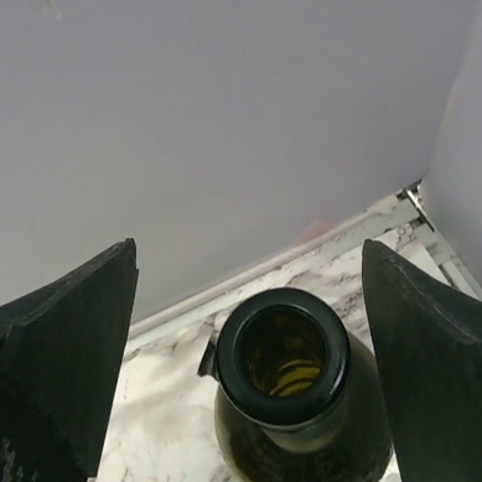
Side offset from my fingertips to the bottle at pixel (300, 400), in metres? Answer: Right 0.012 m
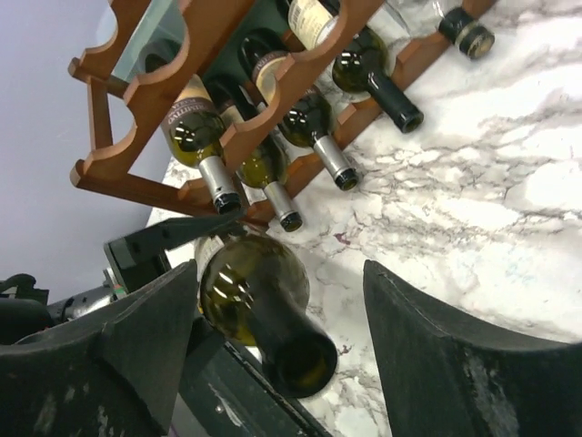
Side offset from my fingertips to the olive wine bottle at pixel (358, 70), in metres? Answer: Right 0.084 m
